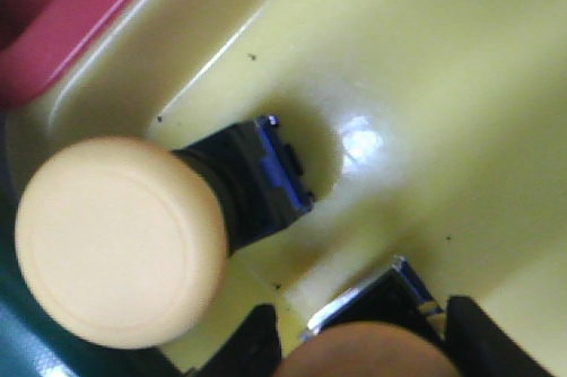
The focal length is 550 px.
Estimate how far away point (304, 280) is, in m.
0.176
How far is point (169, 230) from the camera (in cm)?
9.5
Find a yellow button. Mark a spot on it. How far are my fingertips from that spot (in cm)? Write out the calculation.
Where the fingertips would meet: pixel (372, 346), depth ≈ 11.7 cm
Yellow button: pixel (121, 245), depth ≈ 9.7 cm
Forward = object depth - fingertip depth = 9.7 - 11.7 = -2.0 cm
Right of the fingertips ≈ -4.4 cm
Down from the fingertips ≈ -2.3 cm
Distance = √(forward² + right² + down²) = √((-2.0)² + (-4.4)² + (-2.3)²) = 5.4 cm
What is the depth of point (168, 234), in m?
0.095
